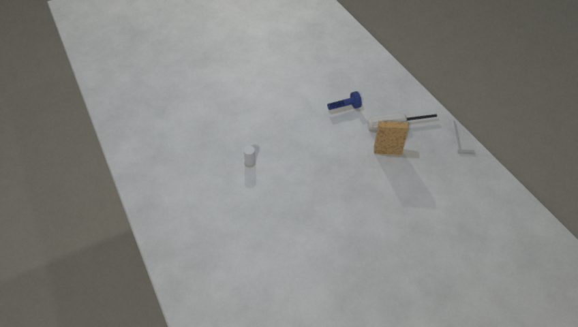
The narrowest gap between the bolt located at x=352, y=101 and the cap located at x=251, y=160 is 0.157 m.
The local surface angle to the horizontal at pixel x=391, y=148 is 90 degrees.
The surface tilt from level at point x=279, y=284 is 0 degrees.
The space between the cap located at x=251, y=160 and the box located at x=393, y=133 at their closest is 0.189 m.
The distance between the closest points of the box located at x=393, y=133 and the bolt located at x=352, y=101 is 0.083 m.
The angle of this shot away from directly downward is 39 degrees.
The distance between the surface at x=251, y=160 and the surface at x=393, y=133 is 0.223 m.
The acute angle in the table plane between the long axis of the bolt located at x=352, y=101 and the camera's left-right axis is 20 degrees.
